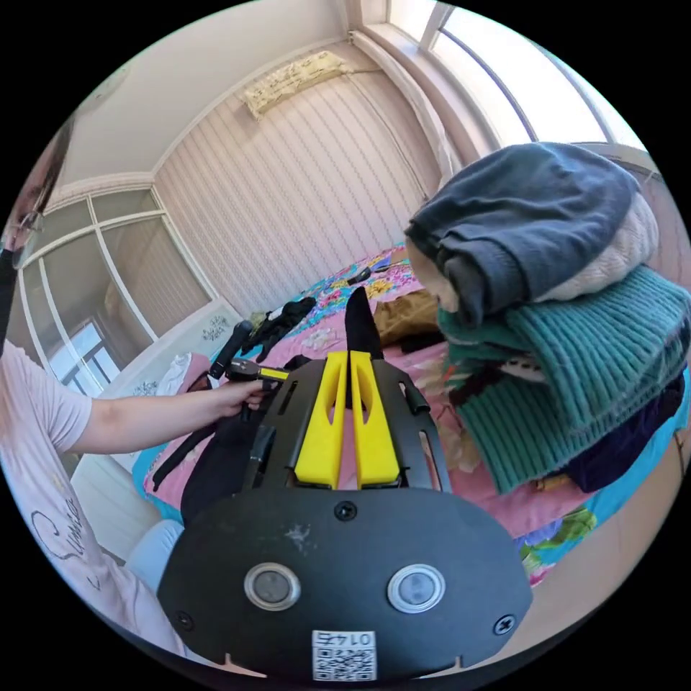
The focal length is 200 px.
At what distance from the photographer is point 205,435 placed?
0.508 metres
